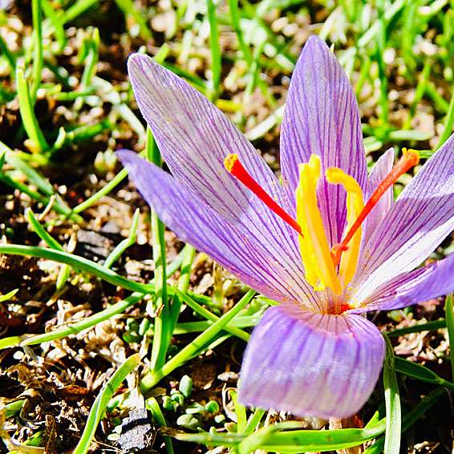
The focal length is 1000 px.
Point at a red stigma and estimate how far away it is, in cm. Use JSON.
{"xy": [375, 197], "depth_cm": 13.8}
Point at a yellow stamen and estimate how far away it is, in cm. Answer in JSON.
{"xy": [314, 230], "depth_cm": 13.8}
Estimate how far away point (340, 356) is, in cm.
12.1
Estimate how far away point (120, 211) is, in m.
0.182
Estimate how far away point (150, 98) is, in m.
0.137
